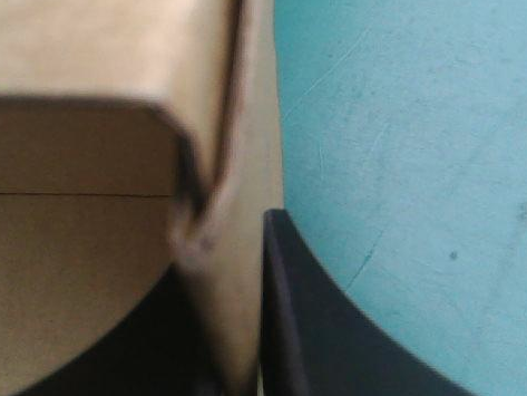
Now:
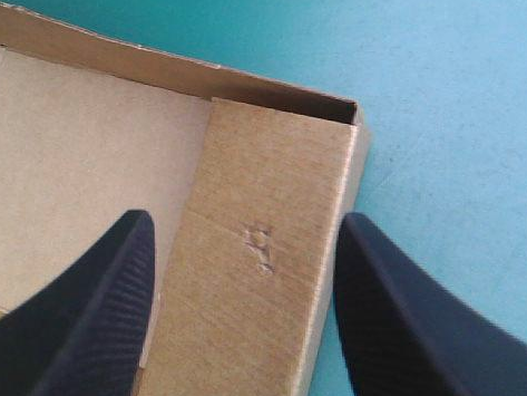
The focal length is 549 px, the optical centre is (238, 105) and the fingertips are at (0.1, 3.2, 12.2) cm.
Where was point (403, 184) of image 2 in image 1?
[342, 81]
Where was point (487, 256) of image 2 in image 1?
[438, 160]
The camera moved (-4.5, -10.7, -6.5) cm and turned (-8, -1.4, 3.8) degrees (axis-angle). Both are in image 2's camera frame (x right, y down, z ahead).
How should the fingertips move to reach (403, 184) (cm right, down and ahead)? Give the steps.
In image 1: (342, 81)
Lens distortion: small
Without the rotation = (342, 81) rotated by (8, 1.4, -3.8) degrees = (353, -5)
Shift in y = -5 − 184 = -189 px
Pixels from centre = -5 − 105 = -110 px
Depth = (focal length × move down − pixels from centre × move ahead) ÷ shift = (549 × (-10.7) − (-110) × (-6.5)) ÷ (-189) = (-5874.3 − 715) ÷ (-189) = -6589.3 ÷ (-189) = 34.9 cm
Right of the camera = (x − centre x) × depth ÷ focal length = (403 − 238) × 34.9 ÷ 549 = 10.5 cm
Down from the camera = (y − centre y) × depth ÷ focal length = (184 − 105) × 34.9 ÷ 549 = 5.0 cm
Offset = (right, down, depth) − fingertips = (10.5, 5.0, 34.9) − (0.1, 3.2, 12.2) = (10.4, 1.8, 22.7) cm
Would the fingertips close on that exact spot? no
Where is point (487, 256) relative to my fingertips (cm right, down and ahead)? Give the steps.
In image 1: (438, 160)
Lens distortion: small
Without the rotation = (438, 160) rotated by (8, 1.4, -3.8) degrees = (454, 69)
Shift in y = 69 − 256 = -187 px
Pixels from centre = 69 − 105 = -36 px
Depth = (focal length × move down − pixels from centre × move ahead) ÷ shift = (549 × (-10.7) − (-36) × (-6.5)) ÷ (-187) = (-5874.3 − 234) ÷ (-187) = -6108.3 ÷ (-187) = 32.7 cm
Right of the camera ≈ 14.6 cm
Down from the camera ≈ 8.8 cm
Offset = (right, down, depth) − fingertips = (14.6, 8.8, 32.7) − (0.1, 3.2, 12.2) = (14.5, 5.6, 20.5) cm
Would the fingertips close on that exact spot? no
